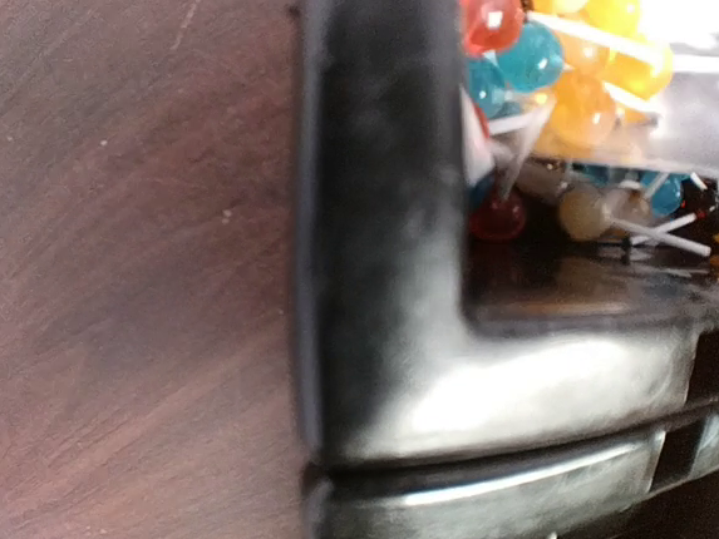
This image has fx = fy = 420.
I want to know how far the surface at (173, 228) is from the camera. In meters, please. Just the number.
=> 0.124
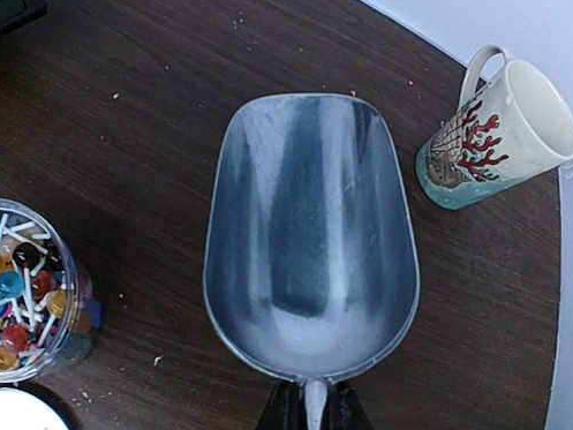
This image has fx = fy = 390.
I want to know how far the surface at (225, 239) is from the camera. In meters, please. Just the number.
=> 0.114
